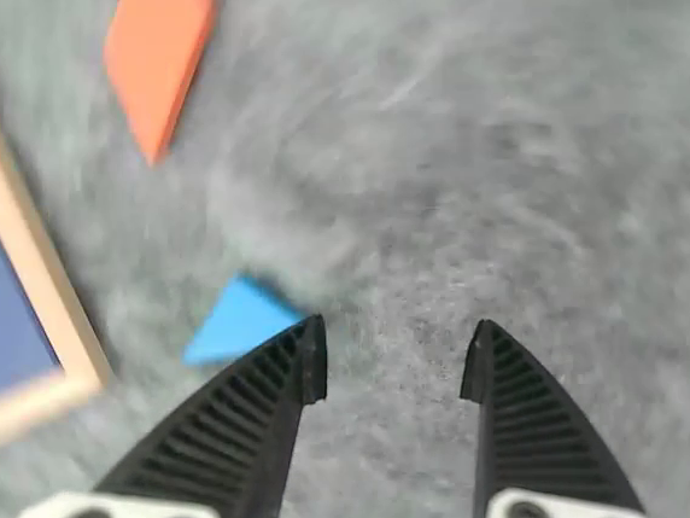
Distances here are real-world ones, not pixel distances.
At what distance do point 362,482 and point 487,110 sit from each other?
13.1cm

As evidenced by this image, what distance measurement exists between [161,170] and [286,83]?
5.0cm

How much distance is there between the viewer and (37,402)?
0.18m

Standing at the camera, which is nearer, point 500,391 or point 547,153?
point 500,391

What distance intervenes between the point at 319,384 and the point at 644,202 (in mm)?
124

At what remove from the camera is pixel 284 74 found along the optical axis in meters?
0.17

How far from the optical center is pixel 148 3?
0.17 m

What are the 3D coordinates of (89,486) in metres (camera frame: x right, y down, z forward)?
(-0.088, 0.079, 0.195)

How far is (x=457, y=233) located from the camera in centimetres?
17.7

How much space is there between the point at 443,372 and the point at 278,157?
3.54 inches

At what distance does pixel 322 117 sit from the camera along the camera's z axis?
0.576ft

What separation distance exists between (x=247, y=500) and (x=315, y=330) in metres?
0.04

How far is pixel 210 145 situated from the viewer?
17.9 cm

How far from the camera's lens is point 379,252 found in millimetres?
179

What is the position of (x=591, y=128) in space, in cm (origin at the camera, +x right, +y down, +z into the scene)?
(7.9, -4.2, 17.0)

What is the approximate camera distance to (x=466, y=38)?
0.17 m

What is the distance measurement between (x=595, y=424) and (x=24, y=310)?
0.625ft

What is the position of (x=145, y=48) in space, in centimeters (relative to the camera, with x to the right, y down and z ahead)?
(-6.0, -6.4, 16.7)

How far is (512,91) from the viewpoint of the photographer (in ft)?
0.56

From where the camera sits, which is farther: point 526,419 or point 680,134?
point 680,134

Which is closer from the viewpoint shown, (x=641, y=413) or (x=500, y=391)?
(x=500, y=391)
